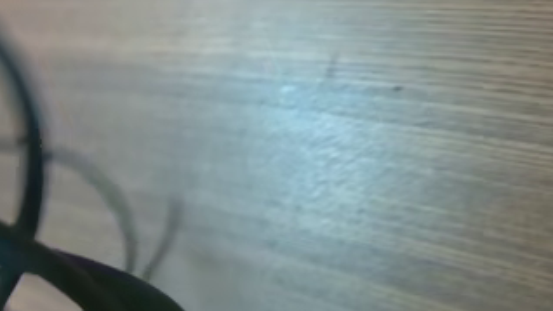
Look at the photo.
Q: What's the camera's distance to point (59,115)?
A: Roughly 35.9 cm
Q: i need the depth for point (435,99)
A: Roughly 22.3 cm
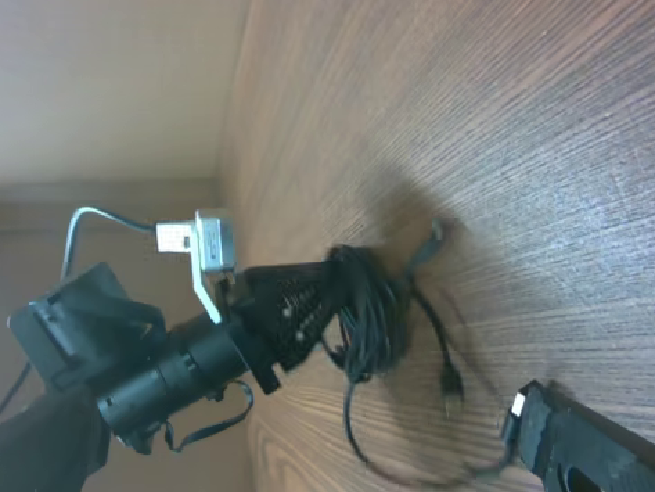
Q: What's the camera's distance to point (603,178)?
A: Roughly 15.6 cm
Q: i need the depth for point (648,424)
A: Roughly 14.9 cm
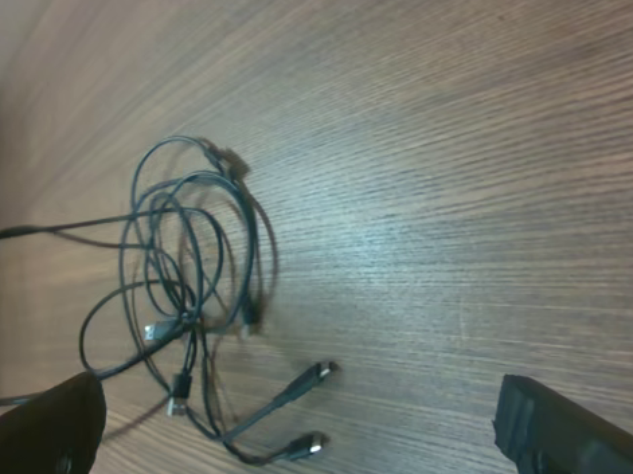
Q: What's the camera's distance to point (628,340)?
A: Roughly 14.9 cm
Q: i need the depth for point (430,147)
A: Roughly 19.9 cm
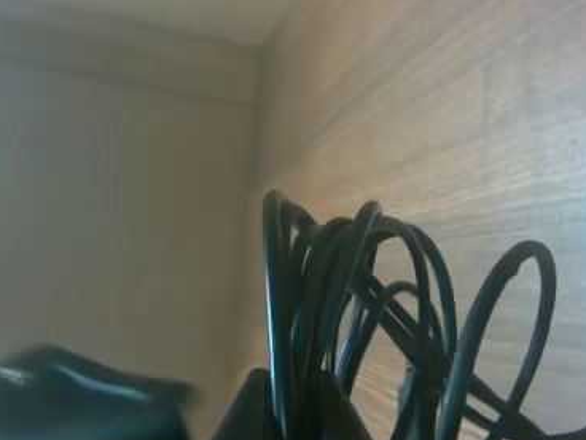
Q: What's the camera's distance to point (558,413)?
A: Roughly 26.6 cm
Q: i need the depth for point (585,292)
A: Roughly 25.8 cm
